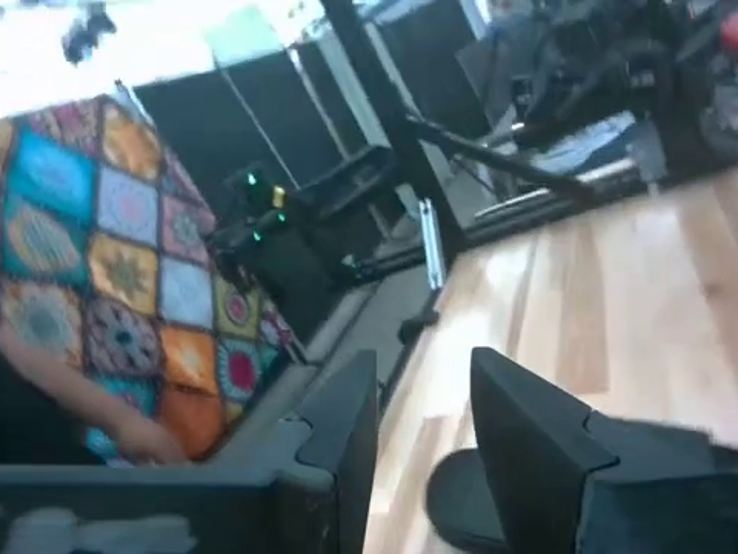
Which of the point at (169,197) or the point at (357,491) is the shorter distance from the camera? the point at (357,491)
how far away is the point at (718,316) from the camera in this shot
Roughly is fine. 17 inches
How far does the point at (166,374) lie from the point of view of this shot? Roughly is fine. 87 inches
Depth estimate for the point at (320,363), please. Roughly is fine. 119 inches
